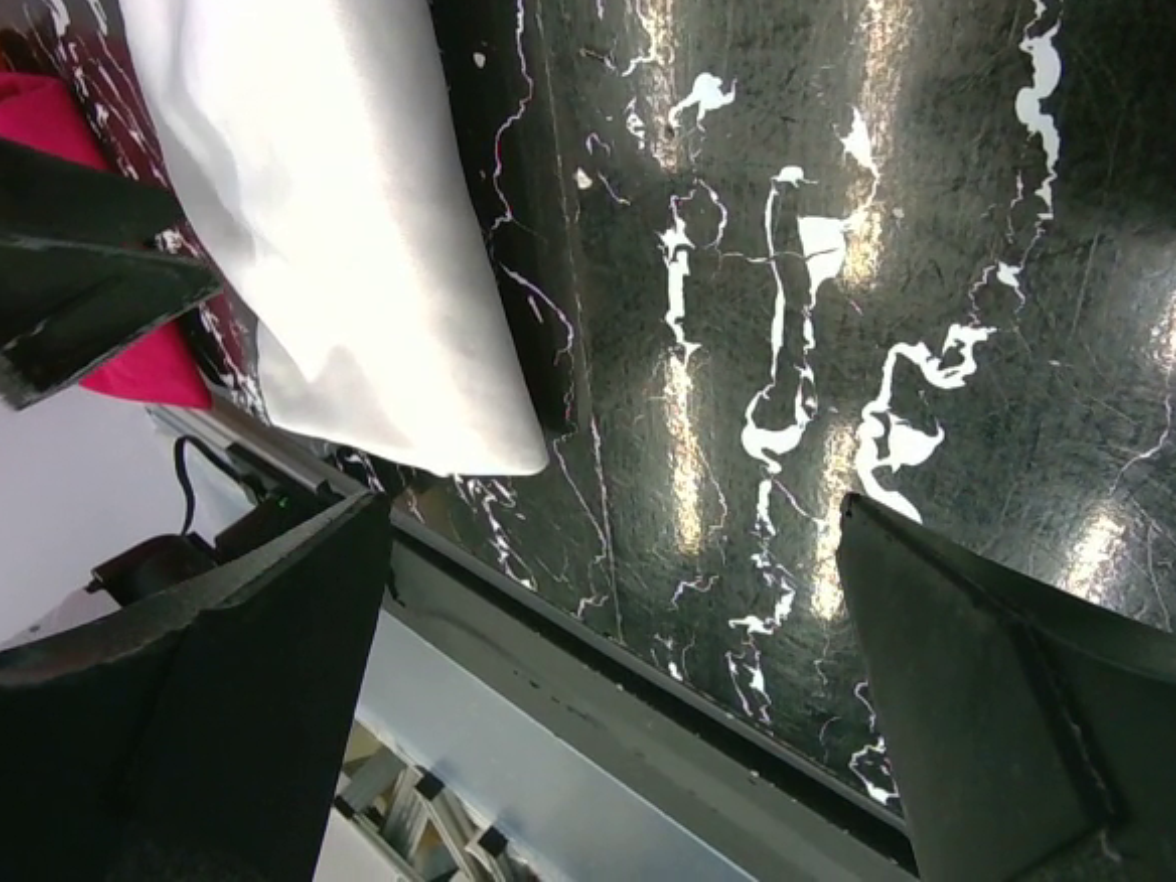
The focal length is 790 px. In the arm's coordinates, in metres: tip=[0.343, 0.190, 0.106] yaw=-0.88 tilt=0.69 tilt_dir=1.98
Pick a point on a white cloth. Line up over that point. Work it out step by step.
White cloth: at (280, 37)
Spot straight below the gripper: (841, 294)
Error right in the image ~ -0.164 m
Error up in the image ~ 0.048 m
Image right, in the arm's axes = (cos(yaw), sin(yaw)) = (cos(-0.88), sin(-0.88)) = (0.637, -0.771)
Image up, in the arm's axes = (-sin(yaw), cos(yaw)) = (0.771, 0.637)
Move = error right * image right + error up * image up = -0.164 * (0.637, -0.771) + 0.048 * (0.771, 0.637) = (-0.067, 0.157) m
Target = tip + move = (0.343, 0.190) + (-0.067, 0.157) = (0.276, 0.347) m
Distance to move = sqrt((-0.067)**2 + 0.157**2) = 0.171 m
Already lined up (within 0.02 m)? 0.171 >= 0.02, so no
